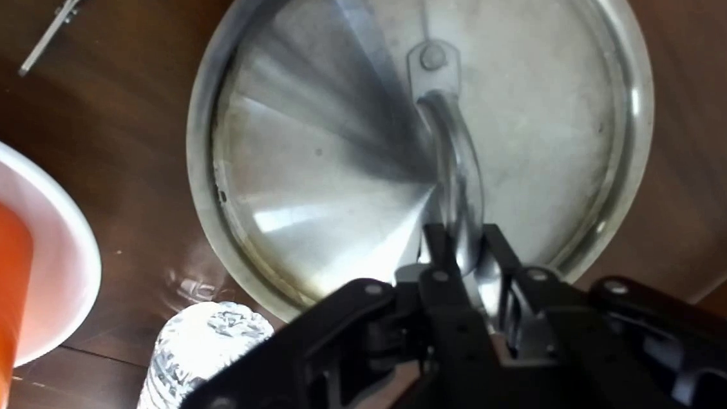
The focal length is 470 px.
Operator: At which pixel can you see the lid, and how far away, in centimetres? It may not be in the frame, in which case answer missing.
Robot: (x=323, y=161), 18.7cm
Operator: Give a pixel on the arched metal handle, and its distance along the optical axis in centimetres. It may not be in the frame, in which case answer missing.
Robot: (x=456, y=156), 16.3cm
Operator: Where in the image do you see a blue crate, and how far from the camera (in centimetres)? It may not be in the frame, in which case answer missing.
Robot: missing
